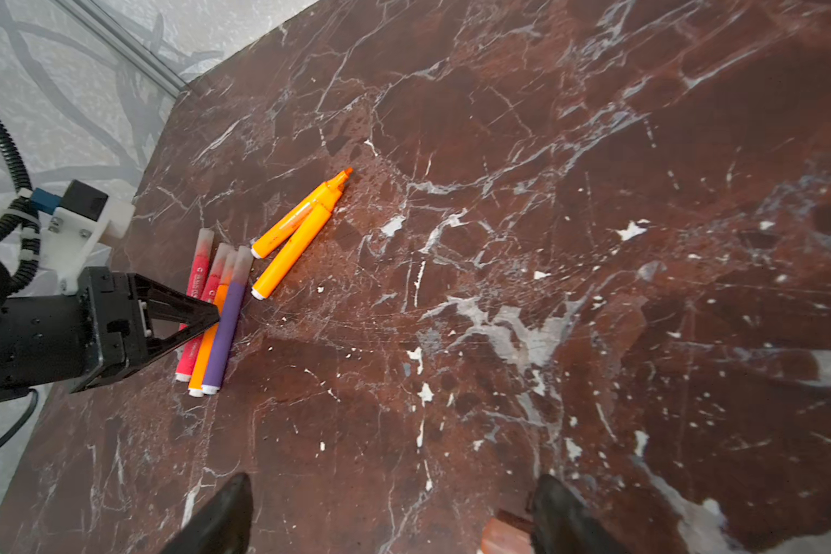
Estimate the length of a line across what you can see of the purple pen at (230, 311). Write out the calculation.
Real span ≈ 13.4 cm
Edge pixels: (209, 394), (247, 248)
Apparent span = √((247 − 209)² + (394 − 248)²) = 151 px
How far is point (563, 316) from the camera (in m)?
0.199
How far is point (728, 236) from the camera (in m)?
0.173
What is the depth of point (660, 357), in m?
0.170
